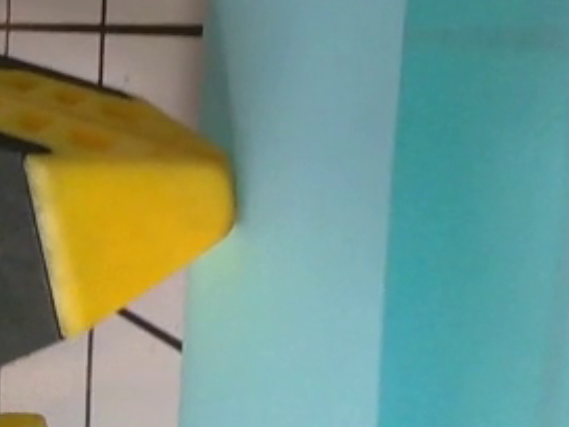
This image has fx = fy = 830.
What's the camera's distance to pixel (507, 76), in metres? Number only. 0.162
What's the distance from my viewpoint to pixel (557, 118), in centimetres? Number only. 15.4
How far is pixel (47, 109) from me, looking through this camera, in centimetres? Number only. 16.4
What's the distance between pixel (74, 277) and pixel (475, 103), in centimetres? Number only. 8.6
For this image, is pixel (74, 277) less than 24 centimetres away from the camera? yes
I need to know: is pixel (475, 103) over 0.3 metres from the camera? no
